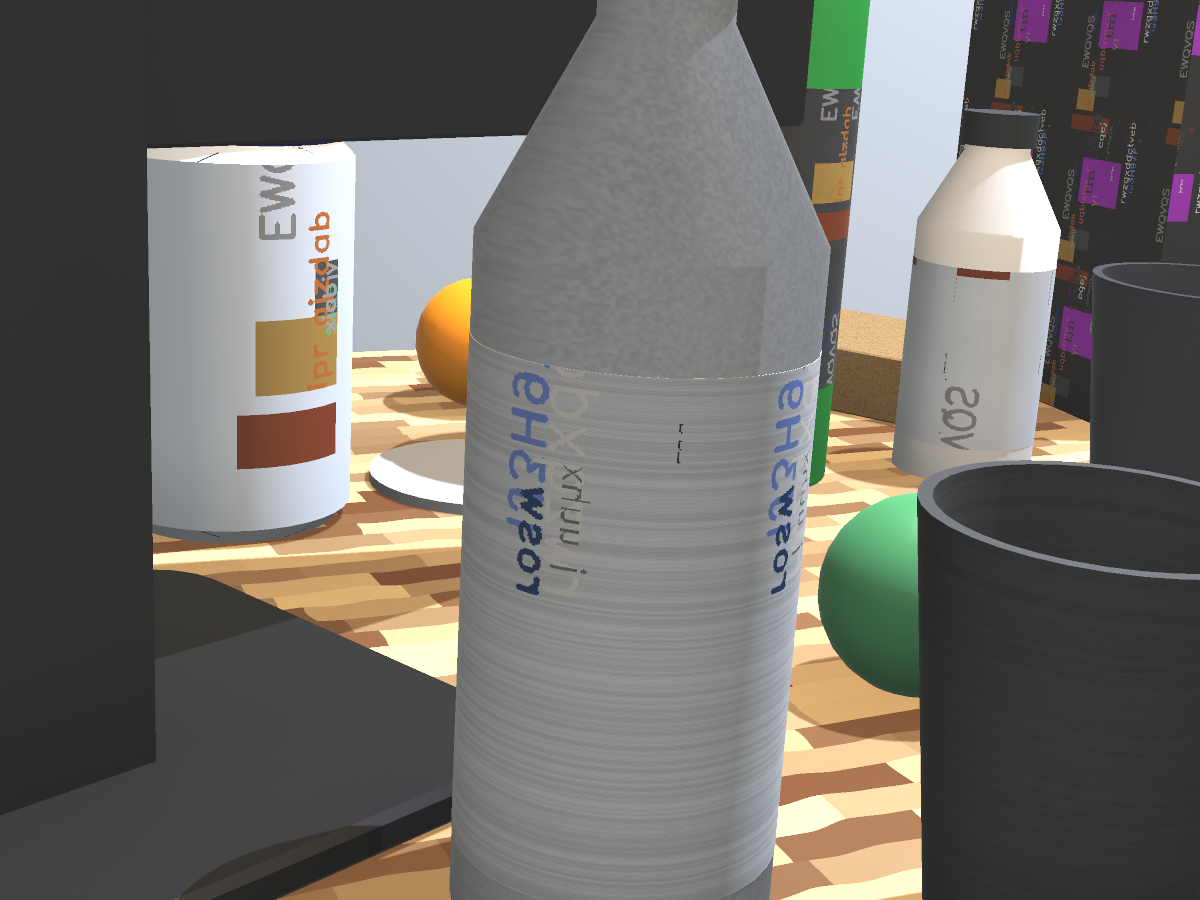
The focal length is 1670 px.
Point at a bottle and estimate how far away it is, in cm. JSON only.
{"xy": [978, 304], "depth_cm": 65.8}
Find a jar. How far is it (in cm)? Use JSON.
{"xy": [250, 338], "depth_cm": 53.6}
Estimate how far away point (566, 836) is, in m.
0.318
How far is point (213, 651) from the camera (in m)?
0.444
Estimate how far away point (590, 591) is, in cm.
30.4
